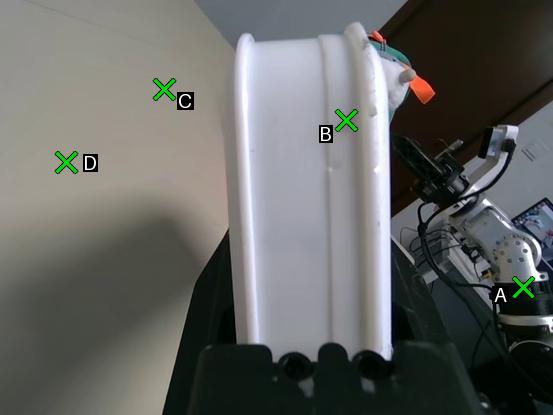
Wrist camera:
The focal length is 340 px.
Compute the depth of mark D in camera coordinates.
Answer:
256 mm
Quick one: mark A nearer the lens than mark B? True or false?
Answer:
false
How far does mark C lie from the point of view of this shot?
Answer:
446 mm
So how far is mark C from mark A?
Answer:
581 mm
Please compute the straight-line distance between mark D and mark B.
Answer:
260 mm
